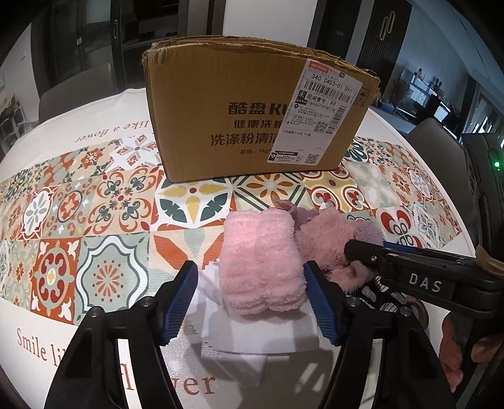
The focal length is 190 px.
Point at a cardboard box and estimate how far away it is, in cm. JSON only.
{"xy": [221, 95], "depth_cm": 13.6}
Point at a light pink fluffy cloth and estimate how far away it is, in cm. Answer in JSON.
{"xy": [266, 247], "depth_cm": 11.1}
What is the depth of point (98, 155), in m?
0.231
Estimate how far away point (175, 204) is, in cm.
19.6
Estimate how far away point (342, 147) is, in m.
0.221
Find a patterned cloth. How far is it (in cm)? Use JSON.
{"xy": [97, 227], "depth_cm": 16.5}
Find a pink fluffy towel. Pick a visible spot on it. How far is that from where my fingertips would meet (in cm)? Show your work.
Where the fingertips would meet: at (249, 264), depth: about 13.1 cm
Pink fluffy towel: at (261, 276), depth: about 10.5 cm
Ahead = object depth - fingertip depth = 10.5 - 13.1 = -2.6 cm
Right of the fingertips: about 0.7 cm
Down from the fingertips: about 0.0 cm
Straight-line distance = sqrt(ahead^2 + right^2 + down^2) = sqrt((-2.6)^2 + 0.7^2 + 0.0^2) = 2.7 cm
